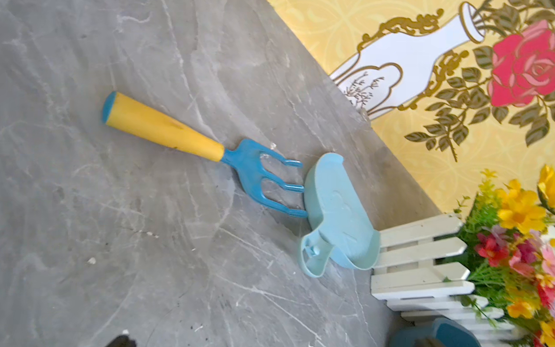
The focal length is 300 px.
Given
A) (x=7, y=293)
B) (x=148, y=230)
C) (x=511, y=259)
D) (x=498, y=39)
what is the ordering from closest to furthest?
1. (x=7, y=293)
2. (x=148, y=230)
3. (x=511, y=259)
4. (x=498, y=39)

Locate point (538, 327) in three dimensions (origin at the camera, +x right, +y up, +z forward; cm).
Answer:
(29.1, -16.2, 33.3)

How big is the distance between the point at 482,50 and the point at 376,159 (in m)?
0.22

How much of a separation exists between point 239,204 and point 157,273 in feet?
0.33

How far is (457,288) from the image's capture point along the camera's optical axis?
0.32 m

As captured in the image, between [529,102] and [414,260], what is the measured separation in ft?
1.15

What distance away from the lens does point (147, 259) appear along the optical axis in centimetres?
21.9

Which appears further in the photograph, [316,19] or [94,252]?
[316,19]

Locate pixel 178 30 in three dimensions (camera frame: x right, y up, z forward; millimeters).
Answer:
(-106, 142, 320)

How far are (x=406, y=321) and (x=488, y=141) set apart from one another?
0.36m

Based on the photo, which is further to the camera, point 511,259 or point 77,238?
point 511,259

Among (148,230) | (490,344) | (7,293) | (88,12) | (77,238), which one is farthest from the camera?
(490,344)

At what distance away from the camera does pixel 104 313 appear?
0.19 metres

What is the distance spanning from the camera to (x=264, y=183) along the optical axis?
1.077 feet

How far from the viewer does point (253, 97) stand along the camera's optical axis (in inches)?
14.48

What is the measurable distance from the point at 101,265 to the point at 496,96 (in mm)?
607

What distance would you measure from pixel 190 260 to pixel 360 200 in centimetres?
29.5

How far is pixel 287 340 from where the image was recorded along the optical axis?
27.8 cm

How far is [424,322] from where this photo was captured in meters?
0.42

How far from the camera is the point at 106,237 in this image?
0.20 m

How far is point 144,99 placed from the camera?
26.5cm

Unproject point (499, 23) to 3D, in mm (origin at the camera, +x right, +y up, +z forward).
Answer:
(319, 202, 444)

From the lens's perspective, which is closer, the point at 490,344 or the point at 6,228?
the point at 6,228
